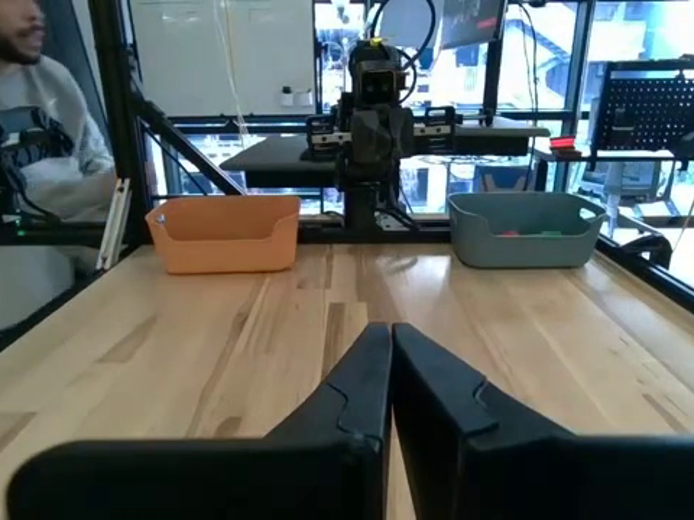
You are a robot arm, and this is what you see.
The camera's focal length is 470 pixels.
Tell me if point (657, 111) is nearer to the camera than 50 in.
No.

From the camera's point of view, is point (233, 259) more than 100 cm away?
No.

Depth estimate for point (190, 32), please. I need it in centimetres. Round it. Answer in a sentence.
From the viewpoint of this photo, point (190, 32) is 292 cm away.

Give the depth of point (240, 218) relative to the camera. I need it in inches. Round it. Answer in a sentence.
Point (240, 218) appears at a camera distance of 29 in.

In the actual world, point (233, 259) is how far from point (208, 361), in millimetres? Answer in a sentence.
Taking depth into account, point (233, 259) and point (208, 361) are 214 mm apart.

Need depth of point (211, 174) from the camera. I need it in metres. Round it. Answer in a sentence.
In this image, the depth of point (211, 174) is roughly 0.76 m.

